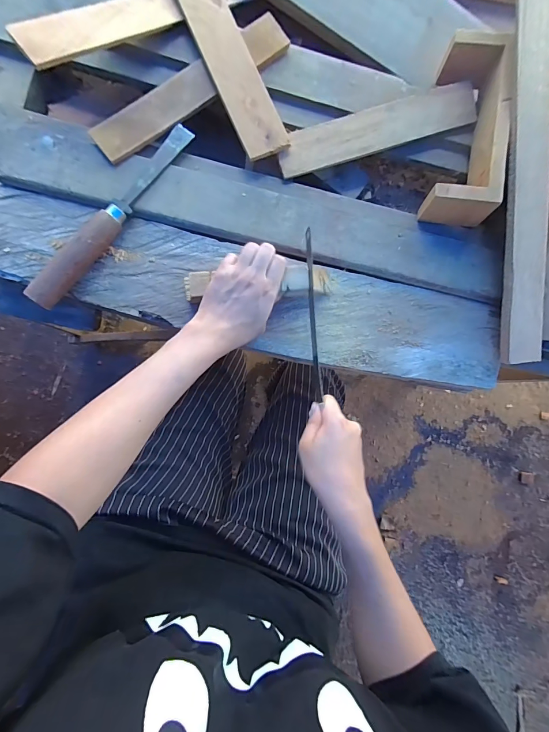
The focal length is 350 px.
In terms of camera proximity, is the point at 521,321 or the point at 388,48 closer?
the point at 521,321

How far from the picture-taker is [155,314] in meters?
0.418

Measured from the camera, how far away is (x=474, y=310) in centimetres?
46.7

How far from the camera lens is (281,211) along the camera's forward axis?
42.9 centimetres

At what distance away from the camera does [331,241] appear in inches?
17.16

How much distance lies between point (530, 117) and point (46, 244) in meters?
0.582

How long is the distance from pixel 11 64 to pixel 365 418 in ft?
3.553

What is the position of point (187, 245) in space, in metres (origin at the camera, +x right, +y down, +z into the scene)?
(-0.106, -0.147, 0.423)

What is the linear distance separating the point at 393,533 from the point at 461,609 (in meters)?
0.364

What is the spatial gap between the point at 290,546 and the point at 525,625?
4.235ft

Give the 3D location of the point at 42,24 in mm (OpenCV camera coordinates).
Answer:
(-235, -347, 353)

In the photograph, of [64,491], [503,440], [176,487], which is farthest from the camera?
[503,440]

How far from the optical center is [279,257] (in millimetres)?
383

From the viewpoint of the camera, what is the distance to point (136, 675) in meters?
0.197

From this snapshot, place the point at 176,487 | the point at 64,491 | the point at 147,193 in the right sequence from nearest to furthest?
the point at 64,491
the point at 147,193
the point at 176,487

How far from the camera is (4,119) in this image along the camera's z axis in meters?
0.406

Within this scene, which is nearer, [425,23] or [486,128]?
[486,128]

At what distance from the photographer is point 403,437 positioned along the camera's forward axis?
115.1 cm

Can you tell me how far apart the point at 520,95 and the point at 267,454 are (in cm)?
54.4

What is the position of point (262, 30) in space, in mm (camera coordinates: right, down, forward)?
(-15, -412, 427)

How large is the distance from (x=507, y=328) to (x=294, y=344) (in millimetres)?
268

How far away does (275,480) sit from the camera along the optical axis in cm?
49.3

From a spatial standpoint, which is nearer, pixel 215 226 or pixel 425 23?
pixel 215 226
